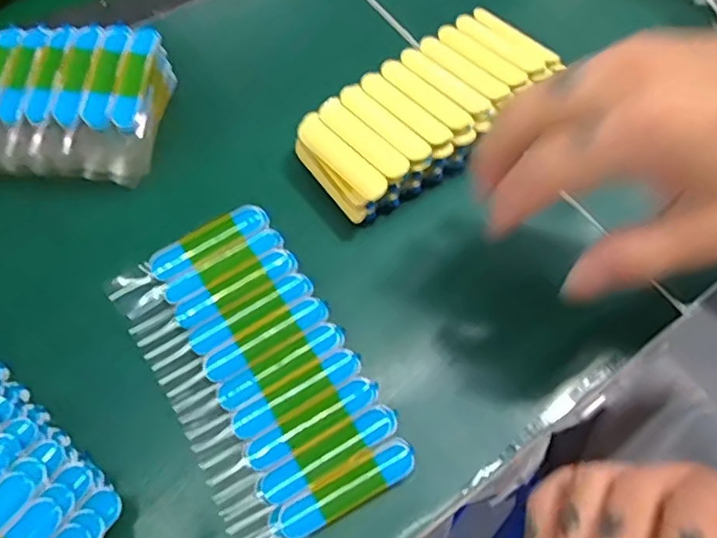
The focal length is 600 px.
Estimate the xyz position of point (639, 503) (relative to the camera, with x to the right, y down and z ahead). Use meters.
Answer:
(0.098, 0.081, 0.220)

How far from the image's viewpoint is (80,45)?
32.7 cm

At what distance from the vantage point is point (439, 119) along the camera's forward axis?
12.53 inches

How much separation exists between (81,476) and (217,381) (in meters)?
0.066

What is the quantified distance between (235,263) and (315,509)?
12.2 centimetres

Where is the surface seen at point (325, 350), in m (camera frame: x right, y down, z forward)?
(-0.016, 0.037, 0.293)

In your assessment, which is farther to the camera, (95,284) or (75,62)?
(95,284)

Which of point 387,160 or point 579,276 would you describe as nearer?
point 579,276

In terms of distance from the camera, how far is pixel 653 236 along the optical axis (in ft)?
0.698

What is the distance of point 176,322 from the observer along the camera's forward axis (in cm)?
30.0

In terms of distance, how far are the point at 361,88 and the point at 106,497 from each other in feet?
0.756

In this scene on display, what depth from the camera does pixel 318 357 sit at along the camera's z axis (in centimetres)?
29.1

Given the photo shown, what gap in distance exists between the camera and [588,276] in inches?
8.85

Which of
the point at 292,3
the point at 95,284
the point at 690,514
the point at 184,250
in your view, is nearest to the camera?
the point at 690,514

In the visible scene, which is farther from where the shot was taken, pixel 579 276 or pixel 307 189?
pixel 307 189

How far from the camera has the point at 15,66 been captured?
325 mm

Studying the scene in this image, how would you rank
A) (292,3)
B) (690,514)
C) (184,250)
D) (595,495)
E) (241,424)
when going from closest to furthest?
(690,514) < (595,495) < (241,424) < (184,250) < (292,3)

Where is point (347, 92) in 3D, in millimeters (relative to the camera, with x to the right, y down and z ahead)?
(-6, -99, 327)

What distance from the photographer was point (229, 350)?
29.5 centimetres

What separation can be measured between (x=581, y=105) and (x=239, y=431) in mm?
199

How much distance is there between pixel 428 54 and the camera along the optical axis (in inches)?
13.42

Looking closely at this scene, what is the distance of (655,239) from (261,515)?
19.4 cm

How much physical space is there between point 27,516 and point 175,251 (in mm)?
130
